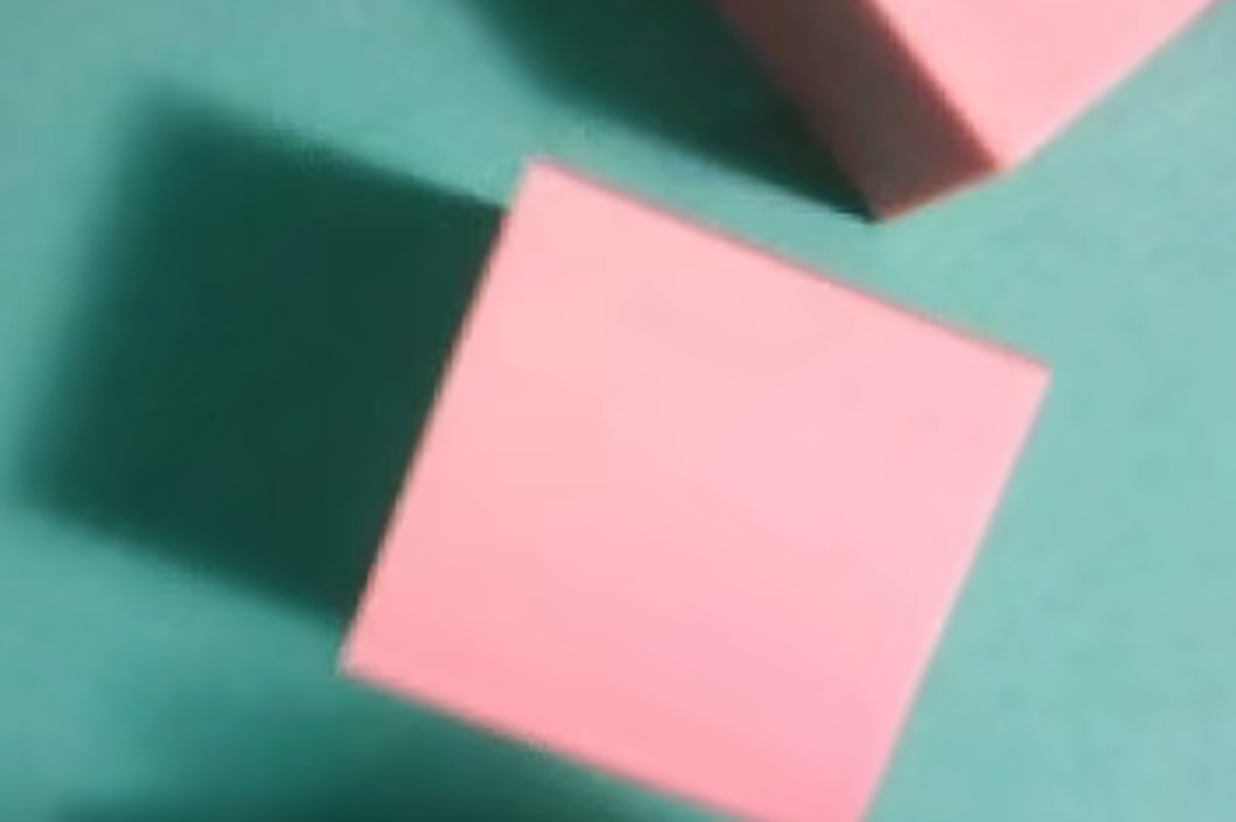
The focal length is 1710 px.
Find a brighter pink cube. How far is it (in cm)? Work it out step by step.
Position in the image: (695, 505)
Edges: (431, 411), (947, 620)
Size in pixels = sqrt((947 - 431)**2 + (620 - 411)**2) = 557 px
Actual size ~ 3.0 cm
Distance = focal length * actual size / size in pixels = 1710 * 3.0 / 557 = 9.2 cm
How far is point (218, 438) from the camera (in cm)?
12.0
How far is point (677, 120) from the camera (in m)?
0.12
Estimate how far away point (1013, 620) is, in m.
0.13
